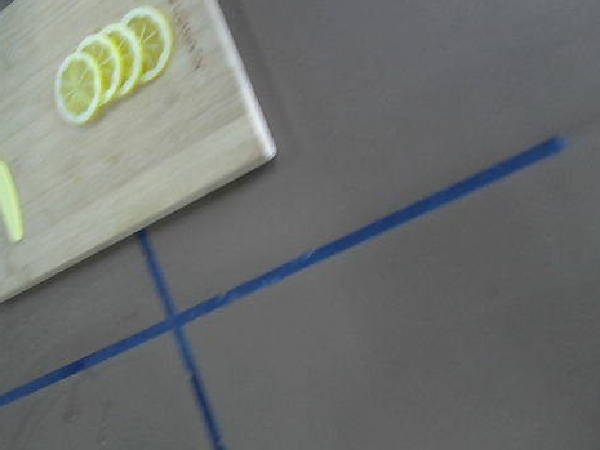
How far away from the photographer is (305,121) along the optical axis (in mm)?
449

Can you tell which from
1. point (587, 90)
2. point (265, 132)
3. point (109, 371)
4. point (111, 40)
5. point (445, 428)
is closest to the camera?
point (587, 90)

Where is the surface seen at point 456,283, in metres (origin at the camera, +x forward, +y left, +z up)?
(0.410, -0.107, -0.040)

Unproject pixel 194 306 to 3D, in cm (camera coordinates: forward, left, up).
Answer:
(49.3, 8.7, -6.7)

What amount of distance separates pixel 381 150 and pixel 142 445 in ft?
1.067

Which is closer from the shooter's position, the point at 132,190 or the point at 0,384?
the point at 132,190

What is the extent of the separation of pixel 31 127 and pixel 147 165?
133 millimetres

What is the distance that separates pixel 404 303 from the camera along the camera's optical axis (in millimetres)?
424

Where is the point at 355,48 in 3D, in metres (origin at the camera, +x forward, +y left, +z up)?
(0.431, -0.040, 0.129)

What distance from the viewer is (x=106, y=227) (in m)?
0.505

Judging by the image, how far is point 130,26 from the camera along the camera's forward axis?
0.481 m

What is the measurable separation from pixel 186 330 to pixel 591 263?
309 mm

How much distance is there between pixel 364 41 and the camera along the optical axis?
42.8cm

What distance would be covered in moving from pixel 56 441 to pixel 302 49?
41.9 centimetres

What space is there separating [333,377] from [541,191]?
19.8cm

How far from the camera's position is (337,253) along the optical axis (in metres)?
0.442

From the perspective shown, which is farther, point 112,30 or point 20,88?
point 20,88

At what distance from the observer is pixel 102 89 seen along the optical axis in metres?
0.488

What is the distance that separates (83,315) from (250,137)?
23.5cm

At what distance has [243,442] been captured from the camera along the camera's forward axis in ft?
1.574

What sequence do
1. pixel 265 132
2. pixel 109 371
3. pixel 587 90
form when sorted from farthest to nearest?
1. pixel 109 371
2. pixel 265 132
3. pixel 587 90

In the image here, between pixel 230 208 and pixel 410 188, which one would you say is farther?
pixel 230 208

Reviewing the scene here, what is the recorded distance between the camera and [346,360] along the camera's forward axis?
443 mm
